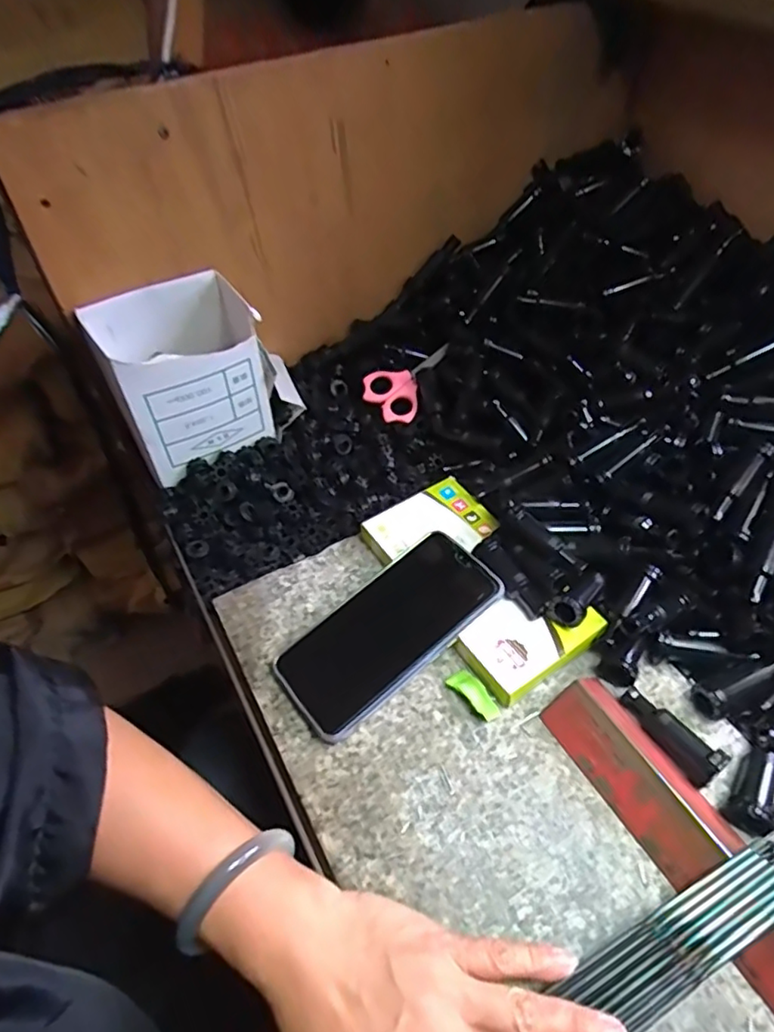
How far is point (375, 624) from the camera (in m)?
0.403
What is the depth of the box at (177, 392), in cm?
51.6
